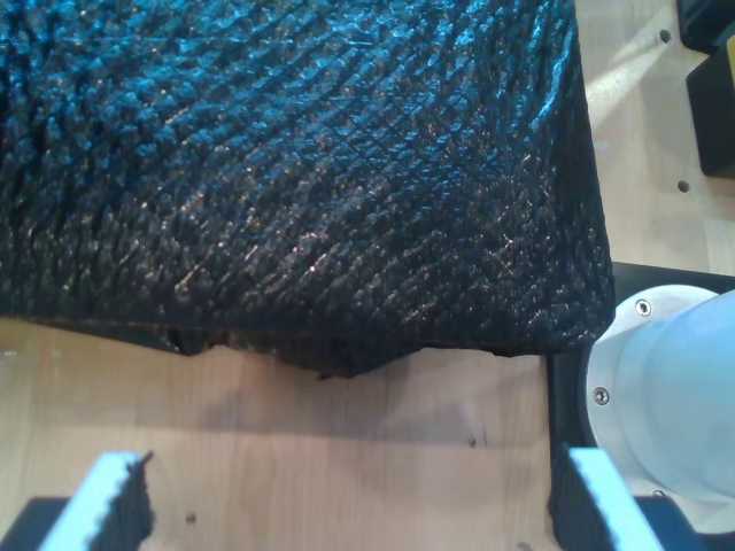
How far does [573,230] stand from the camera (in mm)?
261

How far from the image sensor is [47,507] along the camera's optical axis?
0.110 m

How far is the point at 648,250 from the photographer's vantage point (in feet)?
1.254

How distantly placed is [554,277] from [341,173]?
0.279 feet

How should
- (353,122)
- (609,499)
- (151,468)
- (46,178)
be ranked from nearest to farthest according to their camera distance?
(609,499) < (46,178) < (353,122) < (151,468)

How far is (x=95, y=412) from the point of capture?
29.7 cm

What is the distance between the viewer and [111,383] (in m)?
0.302

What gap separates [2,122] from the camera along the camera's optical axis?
8.61 inches

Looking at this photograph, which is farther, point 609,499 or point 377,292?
point 377,292

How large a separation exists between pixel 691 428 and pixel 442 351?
4.42 inches

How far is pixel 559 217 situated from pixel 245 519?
0.592 feet

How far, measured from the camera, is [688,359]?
0.993 ft

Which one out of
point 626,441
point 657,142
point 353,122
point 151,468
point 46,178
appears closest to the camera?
point 46,178

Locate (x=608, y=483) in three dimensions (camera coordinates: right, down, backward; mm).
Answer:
(38, 32, -111)

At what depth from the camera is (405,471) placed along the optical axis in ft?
1.055

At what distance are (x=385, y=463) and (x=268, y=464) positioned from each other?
0.053 metres

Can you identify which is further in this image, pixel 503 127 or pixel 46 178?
pixel 503 127

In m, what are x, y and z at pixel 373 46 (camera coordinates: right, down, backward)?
(0.002, -0.085, -0.255)

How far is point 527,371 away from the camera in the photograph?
34.8 cm

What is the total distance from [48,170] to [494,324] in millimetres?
153

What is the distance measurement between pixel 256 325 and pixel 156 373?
0.102 m

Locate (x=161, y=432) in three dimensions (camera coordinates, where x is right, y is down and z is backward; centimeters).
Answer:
(-8.9, 6.5, -30.1)

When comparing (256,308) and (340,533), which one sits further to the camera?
(340,533)
